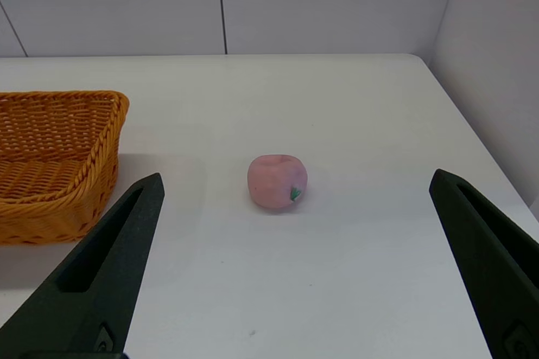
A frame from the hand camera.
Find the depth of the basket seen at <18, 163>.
It's roughly 17.9 inches from the lens.

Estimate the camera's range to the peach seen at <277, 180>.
14.2 inches or so.

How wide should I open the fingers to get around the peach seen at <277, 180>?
Looks like 2.5 inches.

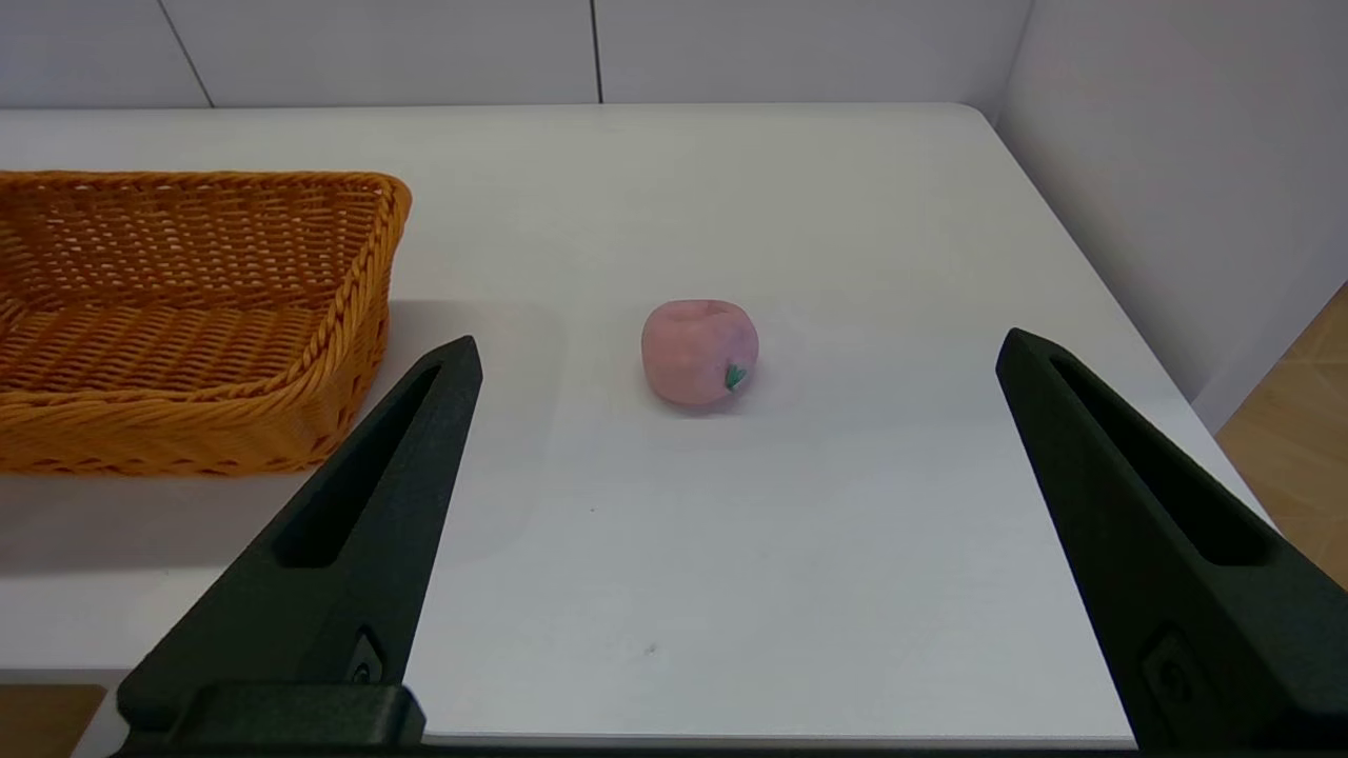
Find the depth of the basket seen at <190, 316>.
It's roughly 17.8 inches from the lens.

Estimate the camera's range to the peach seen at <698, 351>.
14.2 inches or so.

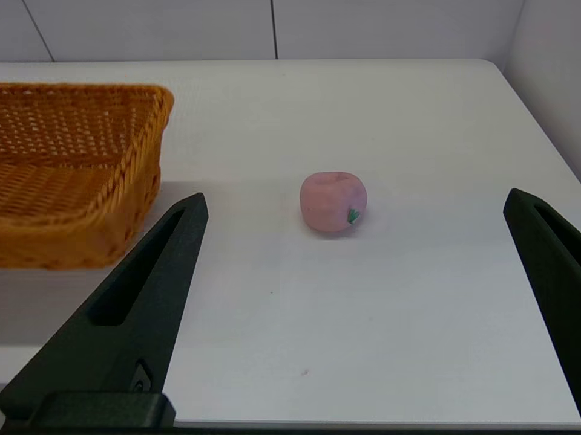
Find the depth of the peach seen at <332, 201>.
It's roughly 14.2 inches from the lens.

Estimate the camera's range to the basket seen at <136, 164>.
13.0 inches or so.

